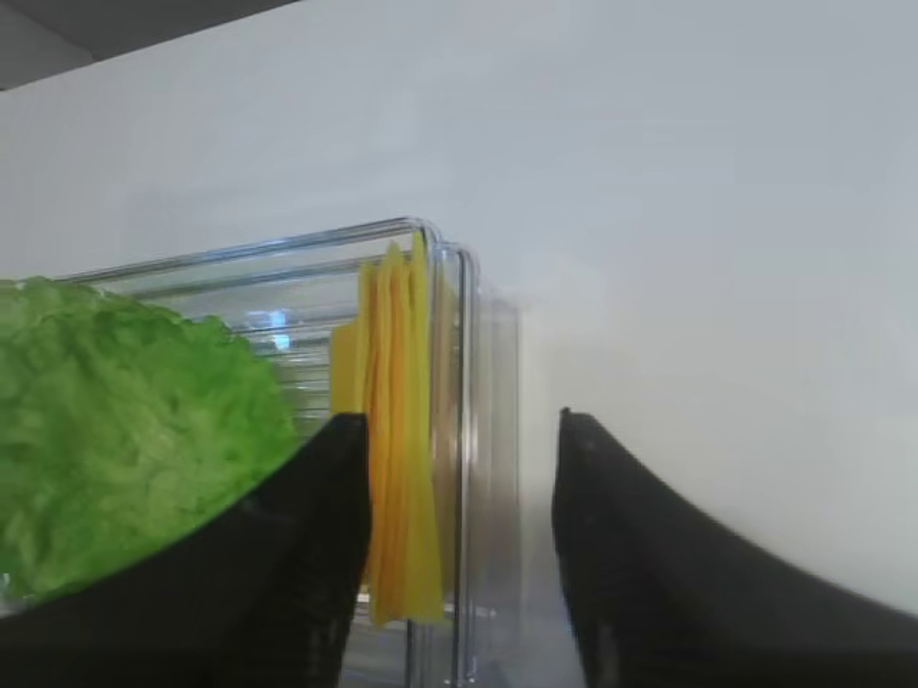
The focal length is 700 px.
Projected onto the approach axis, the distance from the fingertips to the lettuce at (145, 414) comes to 0.15 m.
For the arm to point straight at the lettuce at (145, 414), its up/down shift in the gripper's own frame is 0.07 m down.
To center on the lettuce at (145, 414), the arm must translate left.
